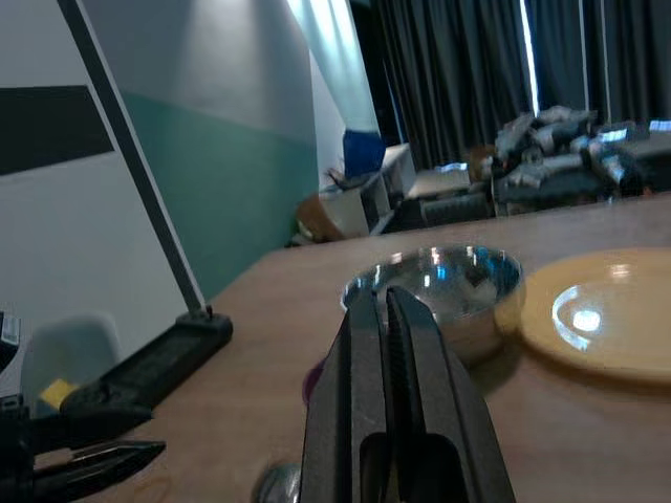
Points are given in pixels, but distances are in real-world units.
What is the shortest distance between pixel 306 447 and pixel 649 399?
1.037 ft

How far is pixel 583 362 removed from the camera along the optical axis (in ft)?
1.066

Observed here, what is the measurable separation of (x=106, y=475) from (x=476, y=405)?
0.335 m

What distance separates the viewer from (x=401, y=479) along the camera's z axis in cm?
6.8

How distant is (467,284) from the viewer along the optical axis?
0.396 m

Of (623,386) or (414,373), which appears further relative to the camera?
(623,386)

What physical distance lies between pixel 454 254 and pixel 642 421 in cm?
19.7

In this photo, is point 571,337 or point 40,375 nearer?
point 571,337

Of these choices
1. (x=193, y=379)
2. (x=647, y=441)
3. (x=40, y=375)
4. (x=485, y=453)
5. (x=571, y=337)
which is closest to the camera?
(x=485, y=453)

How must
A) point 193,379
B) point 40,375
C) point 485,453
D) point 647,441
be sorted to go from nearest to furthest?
point 485,453
point 647,441
point 193,379
point 40,375

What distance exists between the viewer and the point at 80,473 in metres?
0.292

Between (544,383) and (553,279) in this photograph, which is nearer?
(544,383)

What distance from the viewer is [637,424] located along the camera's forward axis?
269mm

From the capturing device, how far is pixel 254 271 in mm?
834

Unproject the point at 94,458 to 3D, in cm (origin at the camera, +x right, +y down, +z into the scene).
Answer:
(-17.6, 15.6, 31.0)

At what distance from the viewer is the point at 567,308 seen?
15.42 inches

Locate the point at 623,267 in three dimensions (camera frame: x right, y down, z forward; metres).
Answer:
(0.290, 0.022, 0.425)

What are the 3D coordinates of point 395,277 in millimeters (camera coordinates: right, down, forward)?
(61, 32, 426)

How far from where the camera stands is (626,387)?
0.298m

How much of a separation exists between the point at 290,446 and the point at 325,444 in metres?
0.312

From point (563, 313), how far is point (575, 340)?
0.040 m

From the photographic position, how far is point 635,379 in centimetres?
29.9
